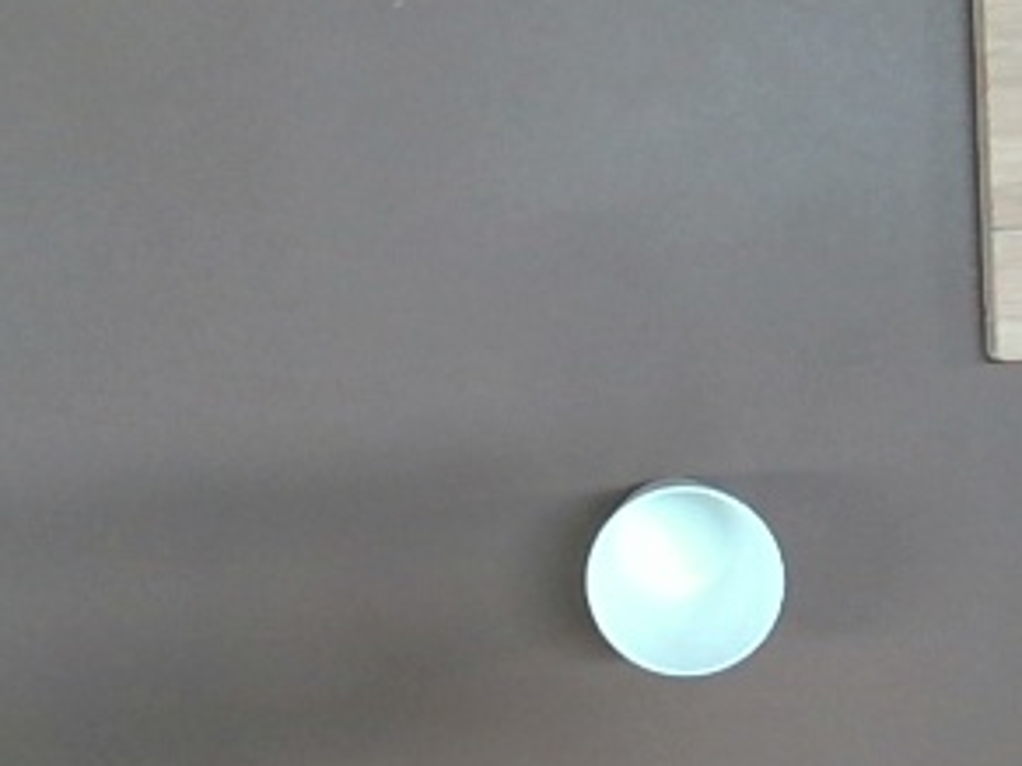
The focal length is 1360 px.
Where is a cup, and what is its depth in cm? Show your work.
Position in the image: (684, 568)
Endpoints: (643, 664), (728, 495)
Size in the image = √((728 - 643)² + (664 - 495)²) = 189 px
Physical size ≈ 8.3 cm
Distance = focal length × physical size / size in the image = 1360 × 8.3 / 189 = 59.7 cm
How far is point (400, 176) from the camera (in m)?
0.58
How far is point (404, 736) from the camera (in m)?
0.63
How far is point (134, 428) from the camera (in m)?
0.60
